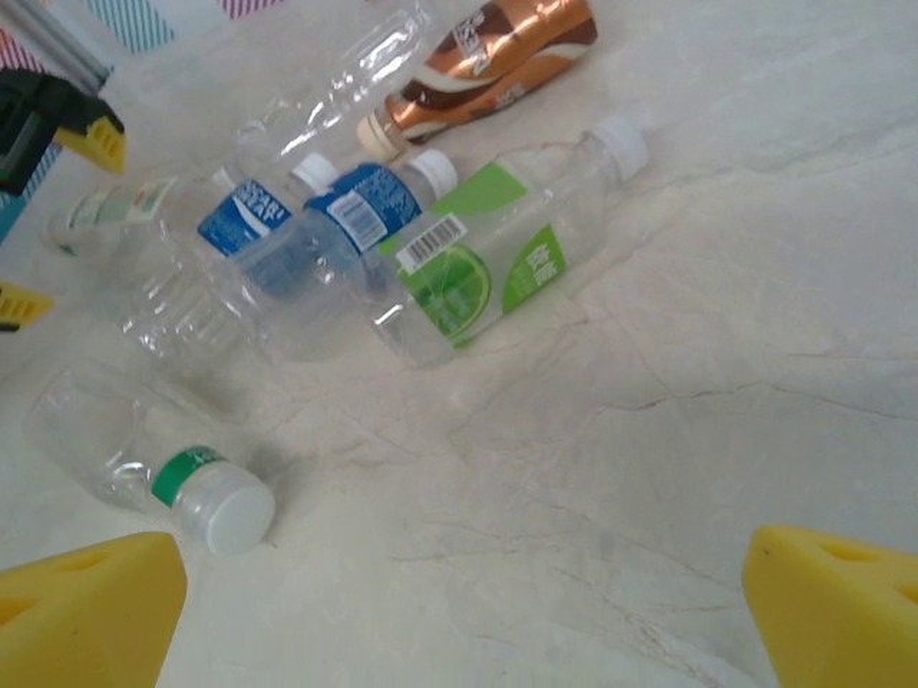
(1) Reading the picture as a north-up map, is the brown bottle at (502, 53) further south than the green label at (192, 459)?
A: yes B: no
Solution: B: no
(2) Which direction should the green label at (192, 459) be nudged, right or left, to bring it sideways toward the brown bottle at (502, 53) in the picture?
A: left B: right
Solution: B: right
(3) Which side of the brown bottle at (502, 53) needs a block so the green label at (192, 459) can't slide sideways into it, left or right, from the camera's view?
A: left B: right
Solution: A: left
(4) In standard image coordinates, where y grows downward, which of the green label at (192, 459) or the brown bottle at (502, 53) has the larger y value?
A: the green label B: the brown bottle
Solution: A: the green label
